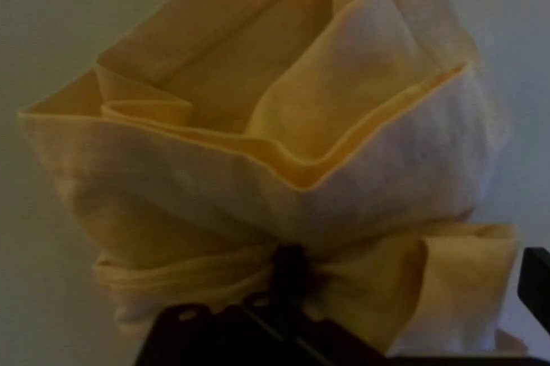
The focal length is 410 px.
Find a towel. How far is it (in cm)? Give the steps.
Position in the image: (276, 122)
Opposite edges: (51, 176), (489, 176)
Size in pixels = 489 - 51 = 438 px
Physical size: about 15.1 cm
Distance from the camera = focal length * physical size / size in pixels = 410 * 15.1 / 438 = 14.1 cm
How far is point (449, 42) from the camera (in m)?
0.14
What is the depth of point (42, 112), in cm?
13.9
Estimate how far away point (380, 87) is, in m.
0.14
